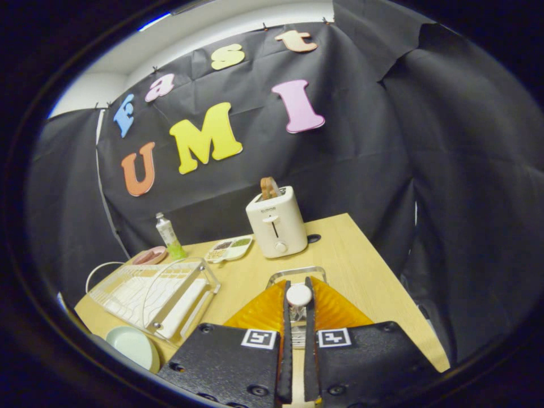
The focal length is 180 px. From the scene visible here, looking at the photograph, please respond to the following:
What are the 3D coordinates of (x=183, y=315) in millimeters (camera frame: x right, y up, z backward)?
(-188, -244, -257)

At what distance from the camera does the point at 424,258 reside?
60.0 cm

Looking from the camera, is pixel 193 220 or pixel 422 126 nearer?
pixel 422 126

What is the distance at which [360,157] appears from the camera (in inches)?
25.75

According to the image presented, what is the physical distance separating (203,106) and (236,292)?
853 millimetres

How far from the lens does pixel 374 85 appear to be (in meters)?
0.536

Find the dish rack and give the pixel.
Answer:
(158,294)

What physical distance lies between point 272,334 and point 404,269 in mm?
1055

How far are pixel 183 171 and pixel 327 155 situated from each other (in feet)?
2.107

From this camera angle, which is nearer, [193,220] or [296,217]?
[296,217]

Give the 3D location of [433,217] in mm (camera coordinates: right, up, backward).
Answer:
(637, -57, -515)

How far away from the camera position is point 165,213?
0.828 meters

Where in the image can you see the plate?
(131,344)

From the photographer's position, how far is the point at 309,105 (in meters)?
0.636

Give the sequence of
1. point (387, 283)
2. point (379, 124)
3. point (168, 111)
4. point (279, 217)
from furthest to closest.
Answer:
point (168, 111), point (379, 124), point (279, 217), point (387, 283)

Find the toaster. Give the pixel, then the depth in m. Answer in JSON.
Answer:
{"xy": [277, 222], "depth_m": 0.412}

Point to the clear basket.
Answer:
(297, 276)

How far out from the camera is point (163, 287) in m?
0.382

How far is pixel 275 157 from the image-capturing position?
0.710m

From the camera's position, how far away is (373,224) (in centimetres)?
70.1

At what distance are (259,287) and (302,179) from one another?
50.9 centimetres
